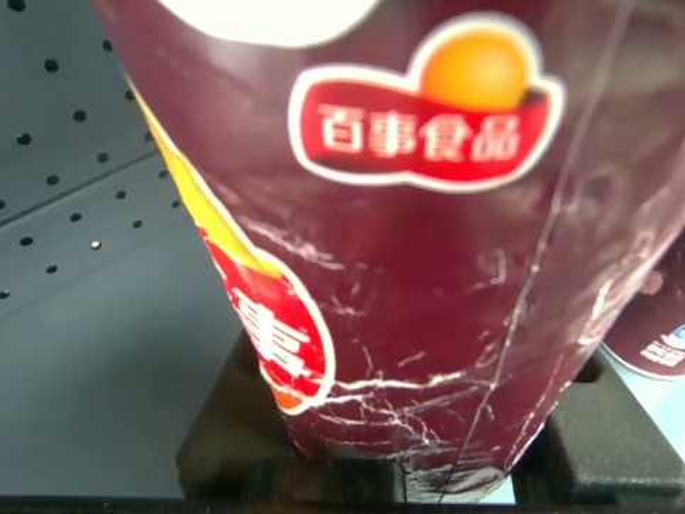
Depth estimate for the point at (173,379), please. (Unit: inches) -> 9.1
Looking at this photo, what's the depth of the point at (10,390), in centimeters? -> 22.4
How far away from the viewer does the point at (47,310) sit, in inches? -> 9.8
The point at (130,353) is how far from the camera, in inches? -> 9.4
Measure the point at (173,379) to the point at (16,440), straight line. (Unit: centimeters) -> 6.9
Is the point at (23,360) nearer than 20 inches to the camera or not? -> yes
